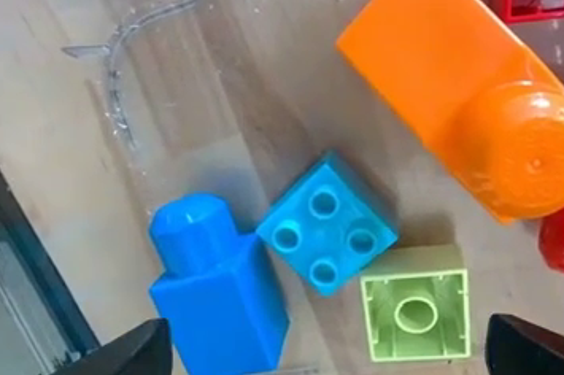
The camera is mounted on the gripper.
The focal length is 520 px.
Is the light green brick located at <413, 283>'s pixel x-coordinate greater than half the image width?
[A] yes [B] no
A
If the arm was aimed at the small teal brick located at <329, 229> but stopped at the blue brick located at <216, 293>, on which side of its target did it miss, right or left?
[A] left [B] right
A
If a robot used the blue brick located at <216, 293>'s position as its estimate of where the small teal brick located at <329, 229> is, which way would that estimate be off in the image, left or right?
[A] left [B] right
A
